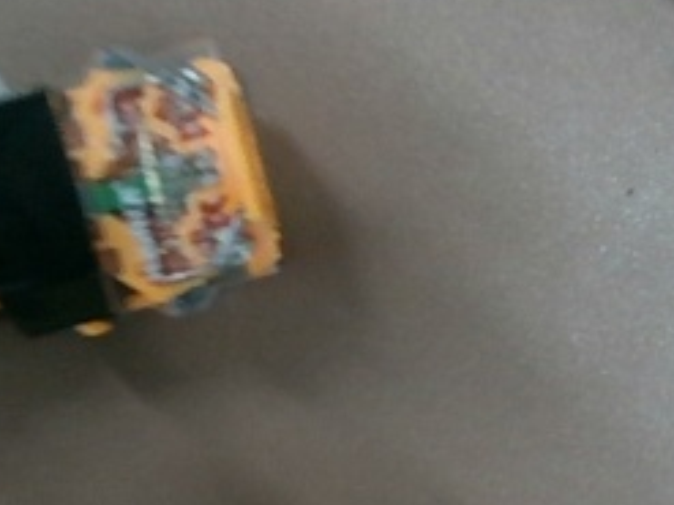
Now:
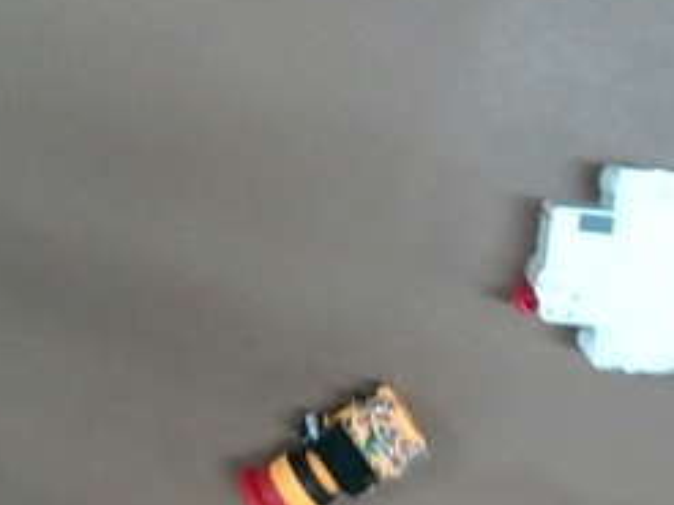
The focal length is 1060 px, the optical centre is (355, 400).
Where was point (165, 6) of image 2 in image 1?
out of view
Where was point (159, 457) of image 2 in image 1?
out of view
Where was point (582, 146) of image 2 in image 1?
out of view
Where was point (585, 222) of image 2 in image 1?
out of view
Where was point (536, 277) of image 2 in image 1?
out of view
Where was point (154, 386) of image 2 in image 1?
out of view
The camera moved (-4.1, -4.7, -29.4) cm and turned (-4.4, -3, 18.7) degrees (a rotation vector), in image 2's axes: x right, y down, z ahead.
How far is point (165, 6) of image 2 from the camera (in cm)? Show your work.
In image 1: out of view, so can't triangulate
Depth ≈ 41.8 cm
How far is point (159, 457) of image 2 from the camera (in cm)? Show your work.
In image 1: out of view, so can't triangulate
Depth ≈ 47.2 cm
